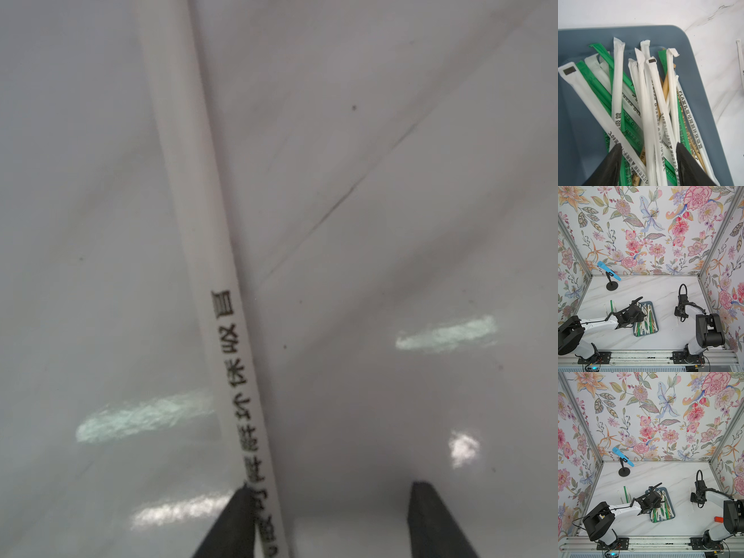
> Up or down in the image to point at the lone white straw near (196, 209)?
Head up to aim at the lone white straw near (196, 209).
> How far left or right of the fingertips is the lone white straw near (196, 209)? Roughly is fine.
31 mm left to line up with the lone white straw near (196, 209).
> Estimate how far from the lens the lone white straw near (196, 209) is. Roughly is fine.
About 86 mm.
